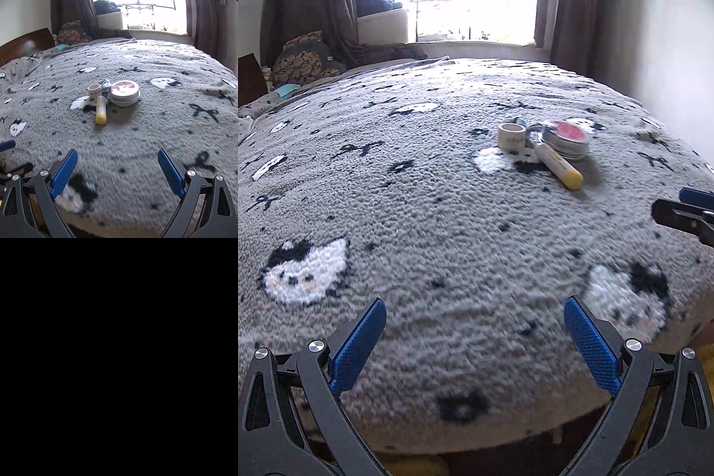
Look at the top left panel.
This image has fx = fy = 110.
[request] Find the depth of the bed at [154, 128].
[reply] I'd say 7.2 in.
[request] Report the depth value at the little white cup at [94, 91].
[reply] I'd estimate 9.9 in.
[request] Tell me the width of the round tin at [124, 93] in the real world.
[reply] 2.5 in wide.
